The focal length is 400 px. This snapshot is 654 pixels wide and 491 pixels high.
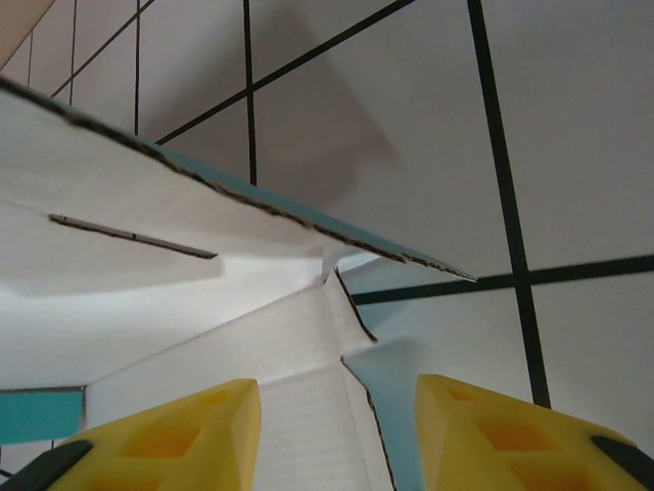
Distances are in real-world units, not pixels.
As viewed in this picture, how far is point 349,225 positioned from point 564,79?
0.075 metres

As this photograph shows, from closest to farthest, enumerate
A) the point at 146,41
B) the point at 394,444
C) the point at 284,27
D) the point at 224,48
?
1. the point at 394,444
2. the point at 284,27
3. the point at 224,48
4. the point at 146,41

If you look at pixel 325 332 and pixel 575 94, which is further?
pixel 325 332

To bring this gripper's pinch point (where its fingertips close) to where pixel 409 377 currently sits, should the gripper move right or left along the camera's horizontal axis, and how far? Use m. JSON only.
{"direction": "right", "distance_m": 0.023}

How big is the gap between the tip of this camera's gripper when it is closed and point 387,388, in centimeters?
3.9

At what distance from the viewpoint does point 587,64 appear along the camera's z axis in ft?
0.339

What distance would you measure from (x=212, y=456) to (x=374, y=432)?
79 mm

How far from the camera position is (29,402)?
220mm

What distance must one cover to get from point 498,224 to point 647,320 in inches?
1.59

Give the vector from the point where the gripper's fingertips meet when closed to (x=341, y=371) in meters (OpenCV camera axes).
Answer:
(0.003, 0.007, 0.045)

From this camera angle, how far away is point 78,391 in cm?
23.5

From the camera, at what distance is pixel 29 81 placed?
1.249 ft

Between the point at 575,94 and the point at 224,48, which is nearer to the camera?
the point at 575,94

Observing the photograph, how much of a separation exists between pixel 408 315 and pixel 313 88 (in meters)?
0.097

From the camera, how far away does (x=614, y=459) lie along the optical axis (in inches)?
2.24

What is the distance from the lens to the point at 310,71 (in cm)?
16.3

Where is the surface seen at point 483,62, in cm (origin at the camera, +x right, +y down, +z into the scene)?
(4.7, -5.6, 12.0)

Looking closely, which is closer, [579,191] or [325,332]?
[579,191]

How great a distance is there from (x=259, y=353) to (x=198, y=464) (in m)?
0.105

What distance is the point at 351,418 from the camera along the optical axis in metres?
0.133

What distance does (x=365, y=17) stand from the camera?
14.8cm

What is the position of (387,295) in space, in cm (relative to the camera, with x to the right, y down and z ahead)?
(2.0, 1.5, 13.1)

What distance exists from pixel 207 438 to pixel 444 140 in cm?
10.4

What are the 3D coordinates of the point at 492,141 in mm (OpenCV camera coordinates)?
(48, -31, 116)

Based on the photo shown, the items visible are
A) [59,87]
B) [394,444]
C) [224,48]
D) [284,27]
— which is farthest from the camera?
[59,87]

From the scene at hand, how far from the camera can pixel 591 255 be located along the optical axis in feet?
0.323

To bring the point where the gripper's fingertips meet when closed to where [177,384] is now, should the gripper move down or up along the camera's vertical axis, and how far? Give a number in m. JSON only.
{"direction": "down", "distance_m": 0.029}
